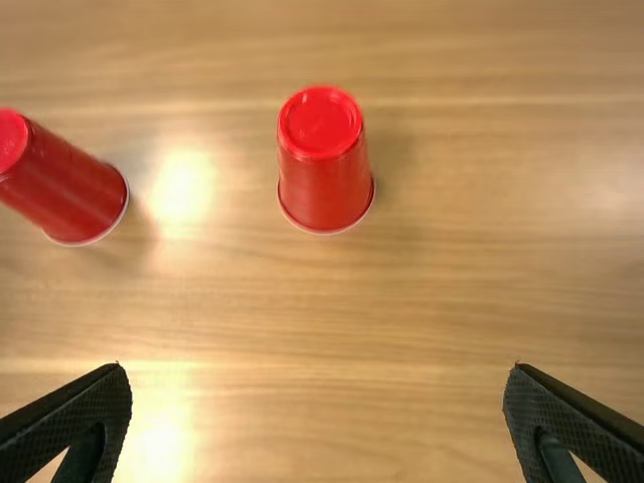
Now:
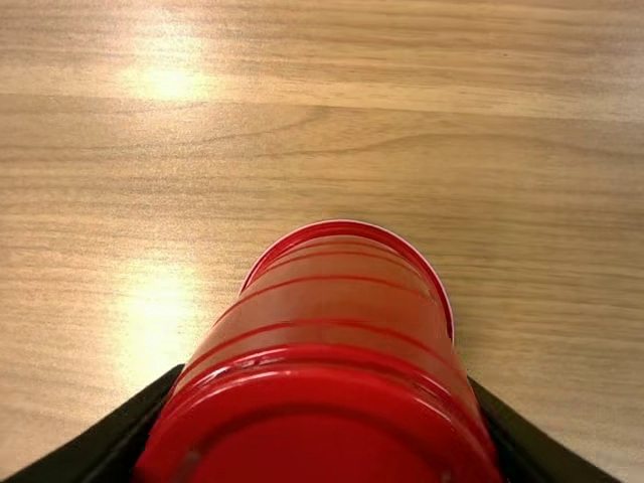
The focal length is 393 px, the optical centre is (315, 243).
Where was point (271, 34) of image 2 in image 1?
[287, 85]
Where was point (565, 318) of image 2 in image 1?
[414, 174]
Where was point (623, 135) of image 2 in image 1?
[424, 108]
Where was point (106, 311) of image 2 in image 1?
[214, 190]
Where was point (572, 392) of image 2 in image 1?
[423, 204]
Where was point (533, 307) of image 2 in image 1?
[401, 171]
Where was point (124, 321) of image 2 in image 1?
[222, 193]
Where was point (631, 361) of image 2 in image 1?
[445, 189]
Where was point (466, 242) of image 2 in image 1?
[370, 149]
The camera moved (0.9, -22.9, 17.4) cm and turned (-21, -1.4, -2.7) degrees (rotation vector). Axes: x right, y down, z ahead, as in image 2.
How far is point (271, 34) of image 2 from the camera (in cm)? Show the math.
In image 1: (287, 85)
Lens distortion: small
Corrected for the turn = (287, 85) rotated by (21, 1.4, 2.7) degrees = (304, -123)
Shift in y = -123 − 34 = -157 px
Pixels from centre = -123 − 243 = -366 px
Depth = (focal length × move down − pixels from centre × move ahead) / shift = (393 × (-22.9) − (-366) × 17.4) / (-157) = (-8999.7 − (-6368.4)) / (-157) = -2631.3 / (-157) = 16.8 cm
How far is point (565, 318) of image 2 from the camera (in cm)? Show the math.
In image 1: (414, 174)
Lens distortion: small
Corrected for the turn = (414, 174) rotated by (21, 1.4, 2.7) degrees = (447, 12)
Shift in y = 12 − 318 = -306 px
Pixels from centre = 12 − 243 = -231 px
Depth = (focal length × move down − pixels from centre × move ahead) / shift = (393 × (-22.9) − (-231) × 17.4) / (-306) = (-8999.7 − (-4019.4)) / (-306) = -4980.3 / (-306) = 16.3 cm
